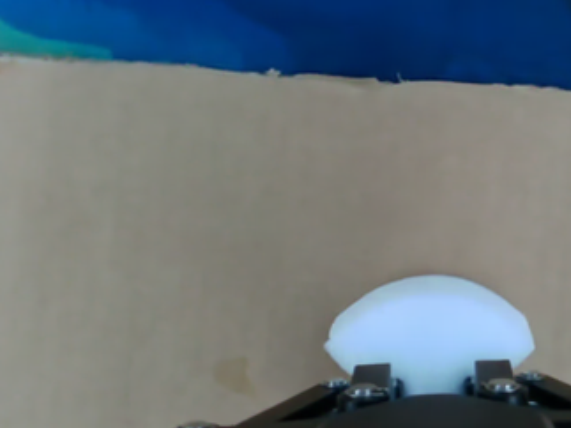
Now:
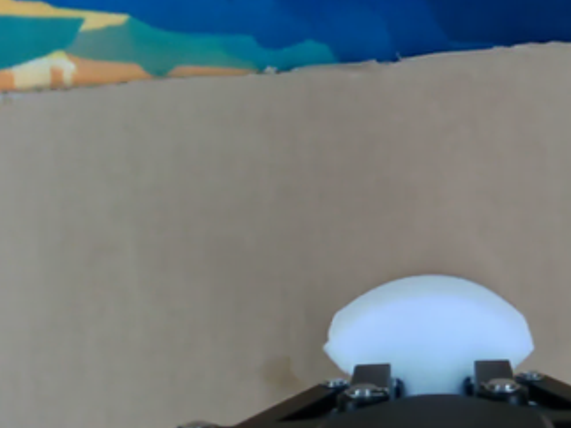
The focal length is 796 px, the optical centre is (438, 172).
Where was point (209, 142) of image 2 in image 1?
[48, 146]
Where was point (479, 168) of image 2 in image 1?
[312, 209]
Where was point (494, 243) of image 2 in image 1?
[316, 285]
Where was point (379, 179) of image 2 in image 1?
[211, 206]
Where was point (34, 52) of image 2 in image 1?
out of view
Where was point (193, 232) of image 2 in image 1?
[18, 233]
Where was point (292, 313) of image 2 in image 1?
[103, 328]
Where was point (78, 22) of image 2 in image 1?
out of view
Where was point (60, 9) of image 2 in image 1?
out of view
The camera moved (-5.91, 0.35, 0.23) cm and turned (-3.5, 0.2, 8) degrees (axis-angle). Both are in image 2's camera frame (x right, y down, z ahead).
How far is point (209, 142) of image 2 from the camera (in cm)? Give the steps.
In image 1: (48, 146)
Lens distortion: small
Without the rotation = (48, 146) rotated by (3.5, -0.2, -8) degrees = (41, 152)
Shift in x = 41 − 209 = -168 px
Pixels from centre = 41 − 438 = -397 px
Depth = (focal length × move right − pixels from centre × move ahead) / shift = (796 × (-5.91) − (-397) × 0.23) / (-168) = (-4704.36 − (-91.31)) / (-168) = -4613.05 / (-168) = 27.5 cm
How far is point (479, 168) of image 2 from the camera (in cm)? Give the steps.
In image 1: (312, 209)
Lens distortion: small
Without the rotation = (312, 209) rotated by (3.5, -0.2, -8) degrees = (312, 178)
Shift in x = 312 − 479 = -167 px
Pixels from centre = 312 − 438 = -126 px
Depth = (focal length × move right − pixels from centre × move ahead) / shift = (796 × (-5.91) − (-126) × 0.23) / (-167) = (-4704.36 − (-28.98)) / (-167) = -4675.38 / (-167) = 28.0 cm
